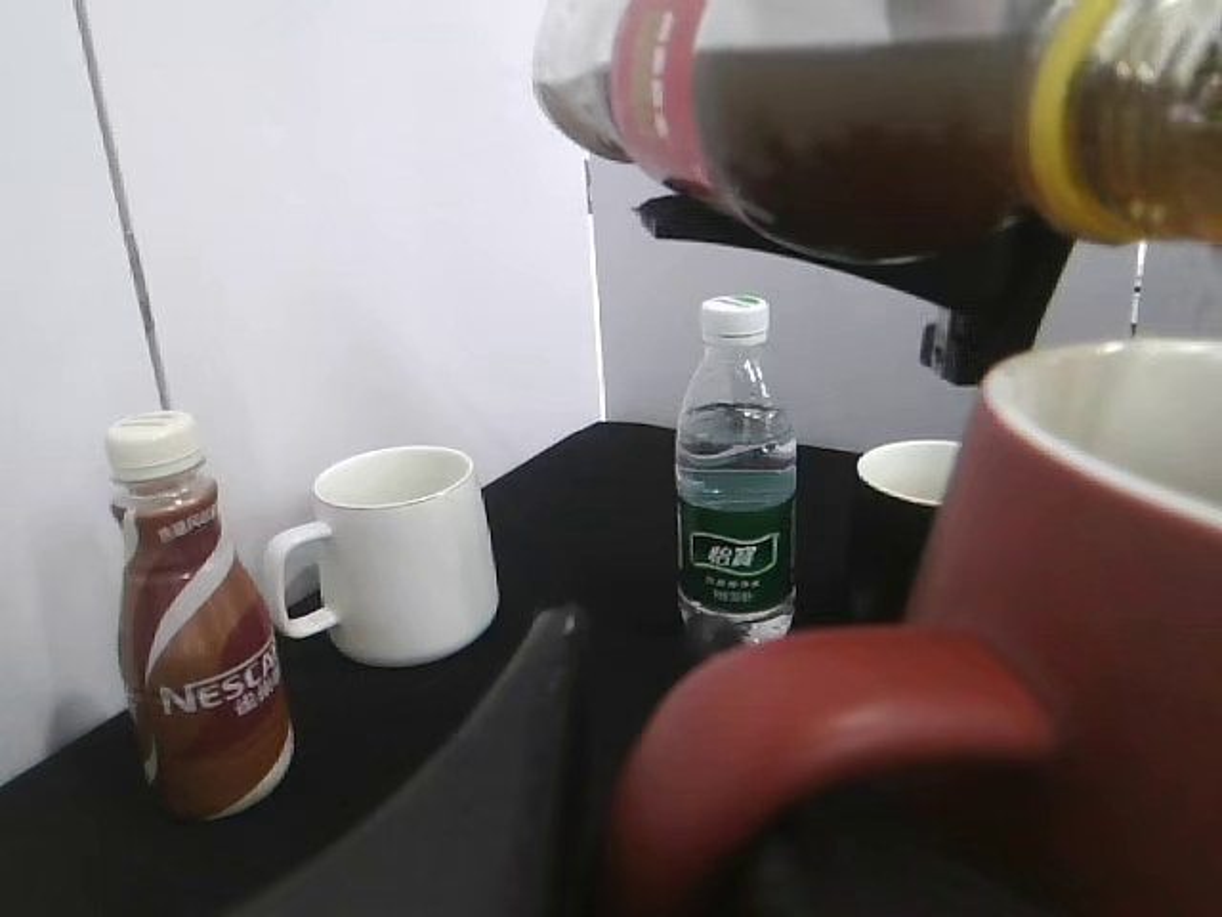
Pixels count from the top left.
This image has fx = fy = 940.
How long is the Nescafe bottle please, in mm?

163 mm

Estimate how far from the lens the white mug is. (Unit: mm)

464 mm

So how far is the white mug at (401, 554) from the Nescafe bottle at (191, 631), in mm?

119 mm

